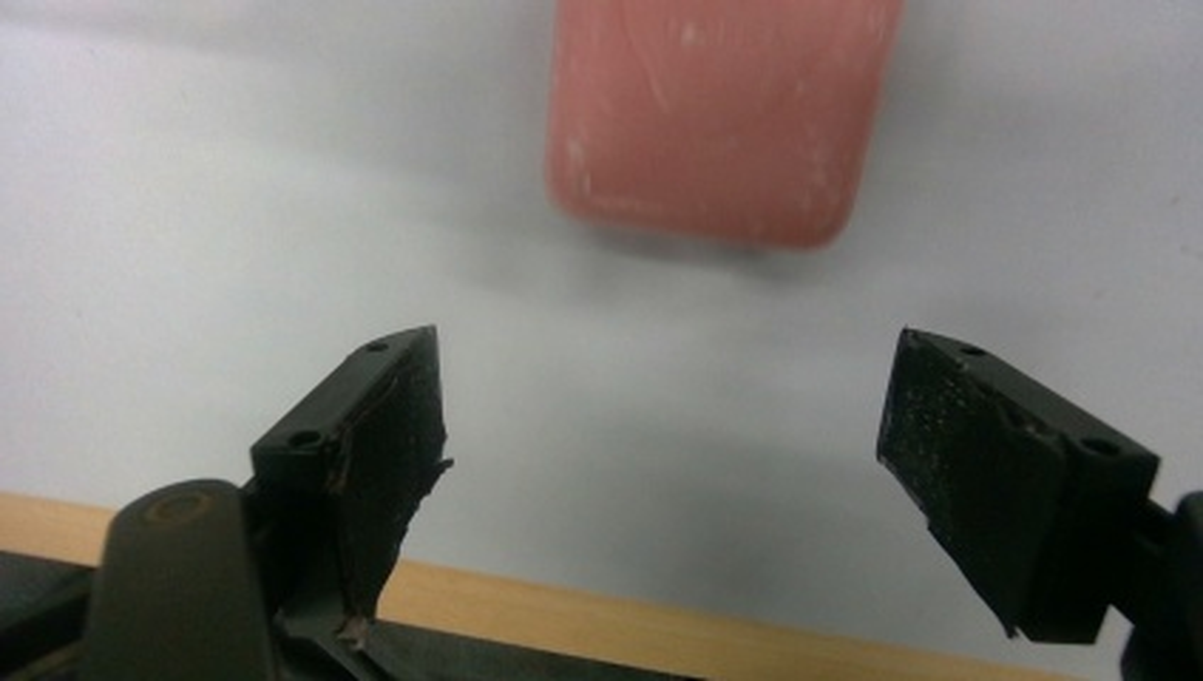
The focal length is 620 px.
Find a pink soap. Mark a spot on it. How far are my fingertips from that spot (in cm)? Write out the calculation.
Where the fingertips would meet: at (649, 376), depth ≈ 11.2 cm
Pink soap: at (722, 114), depth ≈ 9.4 cm
Forward = object depth - fingertip depth = 9.4 - 11.2 = -1.8 cm
Right of the fingertips ≈ 1.0 cm
Down from the fingertips ≈ -4.1 cm
Straight-line distance = √(forward² + right² + down²) = √((-1.8)² + 1.0² + (-4.1)²) = 4.6 cm
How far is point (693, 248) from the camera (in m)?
0.133
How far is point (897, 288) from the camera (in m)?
0.133
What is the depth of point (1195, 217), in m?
0.123
